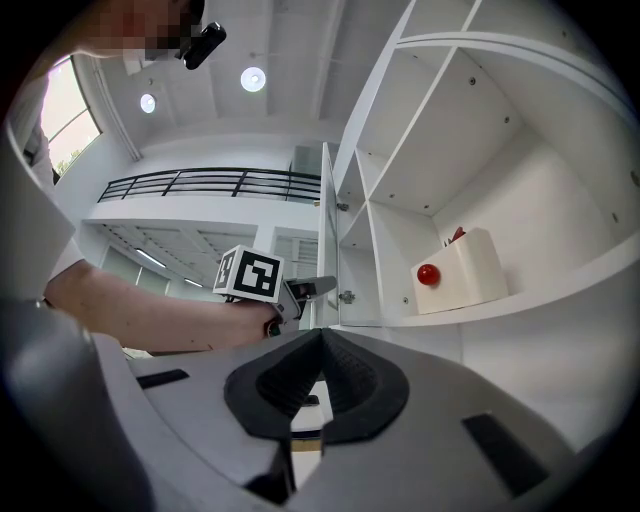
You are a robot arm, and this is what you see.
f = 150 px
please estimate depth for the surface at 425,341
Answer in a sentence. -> That's 0.25m.
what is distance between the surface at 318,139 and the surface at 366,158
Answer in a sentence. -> I'd say 3.42m.
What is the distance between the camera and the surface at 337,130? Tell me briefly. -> Maybe 3.24m.
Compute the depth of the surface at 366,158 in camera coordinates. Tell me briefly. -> Roughly 0.50m.
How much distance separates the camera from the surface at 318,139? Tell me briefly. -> Estimated at 3.00m.
